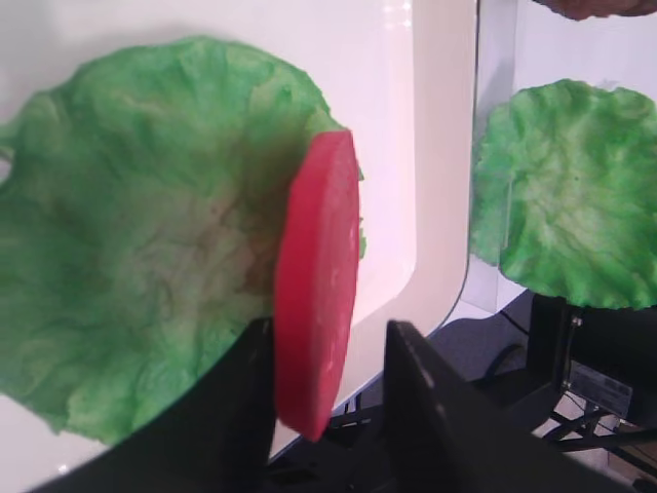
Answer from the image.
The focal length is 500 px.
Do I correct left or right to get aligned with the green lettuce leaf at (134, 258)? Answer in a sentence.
It's left for the green lettuce leaf at (134, 258).
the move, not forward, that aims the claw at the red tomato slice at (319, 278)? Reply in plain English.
0.1 inches left and 0.9 inches up in the end effector's frame.
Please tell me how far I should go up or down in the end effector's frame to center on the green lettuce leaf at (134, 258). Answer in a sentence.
That's 0.5 inches up, gripper frame.
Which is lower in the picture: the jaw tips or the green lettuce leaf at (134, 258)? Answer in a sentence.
In the picture, the jaw tips appear lower than the green lettuce leaf at (134, 258).
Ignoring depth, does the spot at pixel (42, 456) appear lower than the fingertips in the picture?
Yes.
